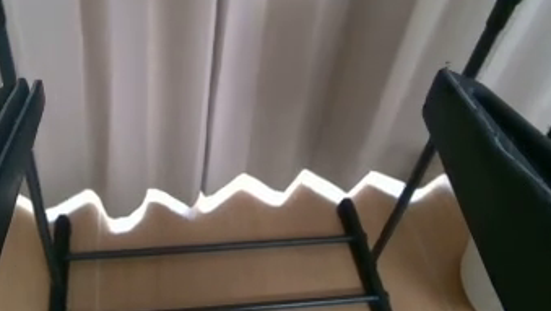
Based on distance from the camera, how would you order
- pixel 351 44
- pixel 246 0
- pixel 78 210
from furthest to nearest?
1. pixel 78 210
2. pixel 351 44
3. pixel 246 0

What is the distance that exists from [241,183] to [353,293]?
0.399 metres

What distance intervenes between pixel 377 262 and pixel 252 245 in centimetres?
32.0

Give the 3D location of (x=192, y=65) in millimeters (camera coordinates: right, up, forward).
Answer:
(-168, 183, 1062)

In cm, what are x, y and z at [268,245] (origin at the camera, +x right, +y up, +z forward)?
(-2.0, -22.3, 139.0)

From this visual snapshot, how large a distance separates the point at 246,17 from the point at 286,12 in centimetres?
8.5

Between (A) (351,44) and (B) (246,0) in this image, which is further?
(A) (351,44)

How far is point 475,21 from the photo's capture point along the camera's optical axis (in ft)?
3.874

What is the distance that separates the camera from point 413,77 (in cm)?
128.5

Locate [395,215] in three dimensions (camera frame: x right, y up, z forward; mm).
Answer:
(253, -125, 1212)

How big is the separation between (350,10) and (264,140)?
388mm

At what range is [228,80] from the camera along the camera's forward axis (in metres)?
1.113

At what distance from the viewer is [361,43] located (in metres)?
1.168

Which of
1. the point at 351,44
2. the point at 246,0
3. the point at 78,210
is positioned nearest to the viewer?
the point at 246,0

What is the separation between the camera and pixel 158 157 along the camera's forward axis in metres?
1.298

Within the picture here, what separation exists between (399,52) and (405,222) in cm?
55.5

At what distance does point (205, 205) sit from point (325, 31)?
1.954 feet

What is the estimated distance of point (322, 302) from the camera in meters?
1.311

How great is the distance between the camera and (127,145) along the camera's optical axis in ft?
3.952

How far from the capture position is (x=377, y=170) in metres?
1.578

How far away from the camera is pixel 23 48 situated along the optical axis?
962 mm

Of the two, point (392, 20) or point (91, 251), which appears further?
point (91, 251)
